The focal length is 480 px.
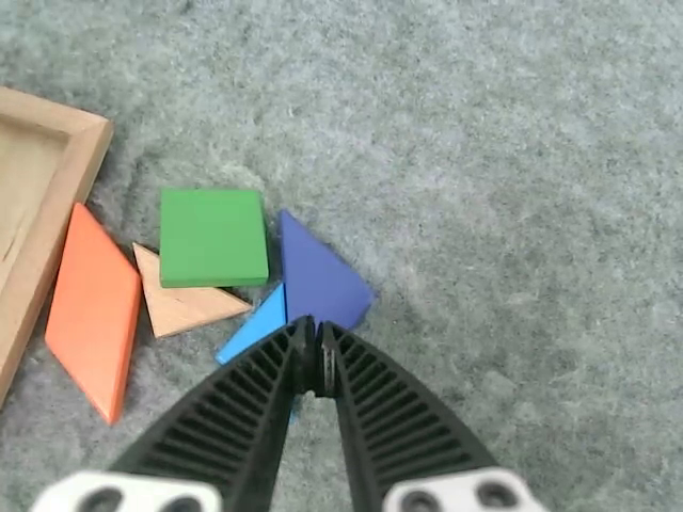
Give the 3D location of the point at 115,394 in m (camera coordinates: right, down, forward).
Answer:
(-0.074, 0.043, 0.152)

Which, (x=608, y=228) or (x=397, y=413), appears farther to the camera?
(x=608, y=228)

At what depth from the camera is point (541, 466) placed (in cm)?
17.8

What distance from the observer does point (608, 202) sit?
0.214m

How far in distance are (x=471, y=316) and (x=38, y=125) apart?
17.2 cm

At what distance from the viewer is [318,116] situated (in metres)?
0.199

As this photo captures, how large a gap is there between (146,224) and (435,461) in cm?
13.7

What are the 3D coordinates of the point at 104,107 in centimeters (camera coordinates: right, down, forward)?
(-9.4, -5.7, 18.4)

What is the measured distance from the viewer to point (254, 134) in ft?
0.629

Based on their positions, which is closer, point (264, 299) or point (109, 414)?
point (109, 414)

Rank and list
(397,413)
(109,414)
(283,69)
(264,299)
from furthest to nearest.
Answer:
1. (283,69)
2. (264,299)
3. (109,414)
4. (397,413)

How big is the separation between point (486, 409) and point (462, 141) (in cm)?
11.1

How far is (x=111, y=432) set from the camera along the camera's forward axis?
15.7 centimetres

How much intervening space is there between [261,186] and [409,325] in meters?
0.078

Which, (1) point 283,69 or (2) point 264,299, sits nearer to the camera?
(2) point 264,299

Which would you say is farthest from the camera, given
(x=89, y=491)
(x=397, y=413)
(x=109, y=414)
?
(x=109, y=414)

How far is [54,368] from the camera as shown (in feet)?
0.521

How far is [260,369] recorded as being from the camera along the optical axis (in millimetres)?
110

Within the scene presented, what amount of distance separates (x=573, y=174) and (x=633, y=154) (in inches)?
1.37

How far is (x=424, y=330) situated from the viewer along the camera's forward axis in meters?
0.184

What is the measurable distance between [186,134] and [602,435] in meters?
0.198

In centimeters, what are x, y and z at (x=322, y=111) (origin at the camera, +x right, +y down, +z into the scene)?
(-1.2, -6.0, 20.0)

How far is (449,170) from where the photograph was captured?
20.4cm
